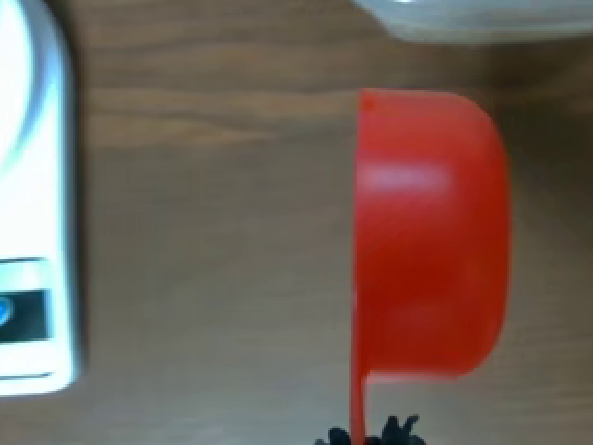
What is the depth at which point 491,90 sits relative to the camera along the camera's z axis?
32.7 cm

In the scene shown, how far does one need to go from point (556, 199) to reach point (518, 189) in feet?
0.060

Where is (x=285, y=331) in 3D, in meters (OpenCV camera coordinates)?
(-0.005, 0.052, 0.321)

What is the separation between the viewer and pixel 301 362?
12.49 inches

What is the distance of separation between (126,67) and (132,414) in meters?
0.172

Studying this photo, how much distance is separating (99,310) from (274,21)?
167 millimetres

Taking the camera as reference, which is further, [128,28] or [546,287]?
[128,28]

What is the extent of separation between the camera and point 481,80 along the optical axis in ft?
1.077

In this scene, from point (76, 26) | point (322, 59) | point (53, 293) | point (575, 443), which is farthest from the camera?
point (76, 26)

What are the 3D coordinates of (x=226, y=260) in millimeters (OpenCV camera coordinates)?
(-33, 18, 331)

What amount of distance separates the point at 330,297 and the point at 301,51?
0.406 feet

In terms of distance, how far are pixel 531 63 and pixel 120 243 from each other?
8.64 inches

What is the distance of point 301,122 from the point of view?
337 mm

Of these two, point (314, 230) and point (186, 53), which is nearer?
point (314, 230)

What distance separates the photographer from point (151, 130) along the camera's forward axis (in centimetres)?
34.7

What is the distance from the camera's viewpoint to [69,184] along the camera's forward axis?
13.07 inches

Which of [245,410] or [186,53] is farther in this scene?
[186,53]

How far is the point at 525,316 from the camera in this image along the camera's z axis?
1.005ft

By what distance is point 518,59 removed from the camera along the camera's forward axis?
32.7 centimetres

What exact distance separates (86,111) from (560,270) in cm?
24.6

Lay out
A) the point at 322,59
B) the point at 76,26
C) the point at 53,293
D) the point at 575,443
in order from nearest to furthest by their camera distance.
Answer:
the point at 575,443 → the point at 53,293 → the point at 322,59 → the point at 76,26

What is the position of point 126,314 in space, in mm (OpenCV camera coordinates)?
(-81, 45, 333)

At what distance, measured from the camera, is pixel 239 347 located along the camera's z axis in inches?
12.70
